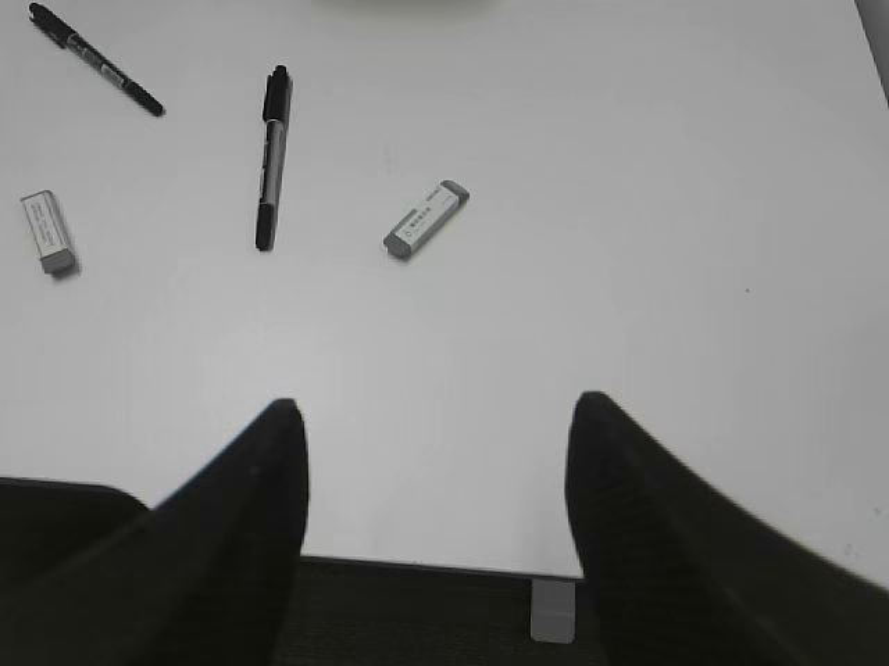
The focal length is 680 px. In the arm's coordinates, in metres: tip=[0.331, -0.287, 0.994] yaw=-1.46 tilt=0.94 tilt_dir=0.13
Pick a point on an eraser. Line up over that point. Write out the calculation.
Eraser: pixel (42, 207)
Going straight down, the gripper lands at: (447, 593)
Error right in the picture ≈ -0.224 m
Error up in the picture ≈ 0.204 m
Picture right, in the arm's axes = (cos(yaw), sin(yaw)) = (cos(-1.46), sin(-1.46)) = (0.111, -0.994)
Picture up, in the arm's axes = (-sin(yaw), cos(yaw)) = (0.994, 0.111)
Move = error right · picture right + error up · picture up = -0.224 · (0.111, -0.994) + 0.204 · (0.994, 0.111) = (0.178, 0.245) m
Goal = tip + move = (0.331, -0.287) + (0.178, 0.245) = (0.509, -0.042) m
Length of the move = √(0.178² + 0.245²) = 0.303 m
Lined up to begin with (within 0.02 m)? 0.303 ≥ 0.02, so no
